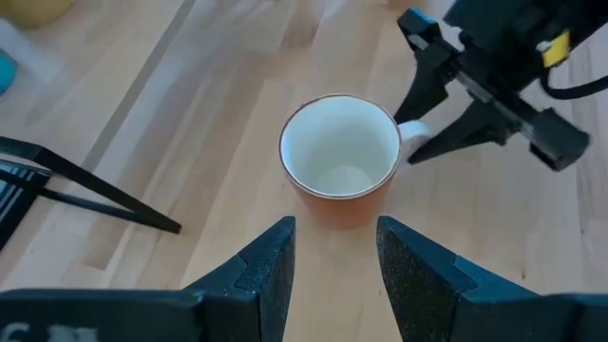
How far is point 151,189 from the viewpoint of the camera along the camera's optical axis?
38.5 cm

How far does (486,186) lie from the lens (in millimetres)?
334

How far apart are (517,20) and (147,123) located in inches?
16.93

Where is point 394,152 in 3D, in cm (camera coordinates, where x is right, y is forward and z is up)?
(6.9, 23.9, 1.7)

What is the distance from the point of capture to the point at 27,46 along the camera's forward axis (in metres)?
0.296

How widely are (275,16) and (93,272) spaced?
438 mm

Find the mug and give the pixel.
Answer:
(341, 157)

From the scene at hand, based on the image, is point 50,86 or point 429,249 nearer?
point 429,249

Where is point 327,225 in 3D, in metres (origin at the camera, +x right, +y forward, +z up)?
(0.023, 0.337, -0.056)

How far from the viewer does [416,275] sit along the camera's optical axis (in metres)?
0.075

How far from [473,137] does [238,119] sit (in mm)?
283

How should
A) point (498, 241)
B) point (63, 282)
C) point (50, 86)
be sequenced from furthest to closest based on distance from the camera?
point (63, 282) > point (498, 241) > point (50, 86)

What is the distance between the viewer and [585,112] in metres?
0.357

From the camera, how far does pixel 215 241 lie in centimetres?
34.6

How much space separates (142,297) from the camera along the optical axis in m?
0.035

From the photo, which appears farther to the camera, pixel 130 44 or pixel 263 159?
pixel 263 159

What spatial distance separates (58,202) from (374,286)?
406 mm

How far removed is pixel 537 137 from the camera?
217 mm
